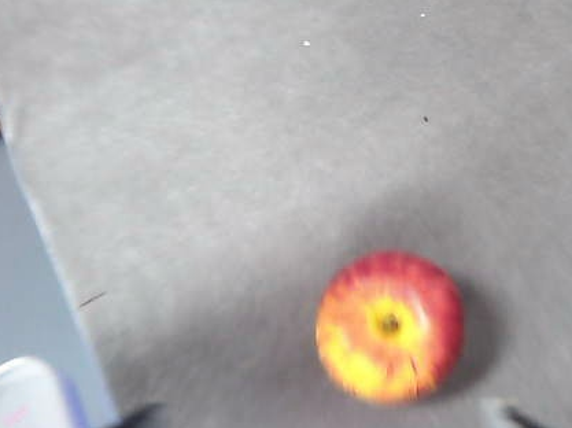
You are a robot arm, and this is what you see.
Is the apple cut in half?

No, the apple is whole.

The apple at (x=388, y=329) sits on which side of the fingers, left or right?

right

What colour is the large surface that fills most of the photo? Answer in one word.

Grey

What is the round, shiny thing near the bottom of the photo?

It is an apple.

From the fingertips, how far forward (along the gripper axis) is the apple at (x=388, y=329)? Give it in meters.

around 0.147 m

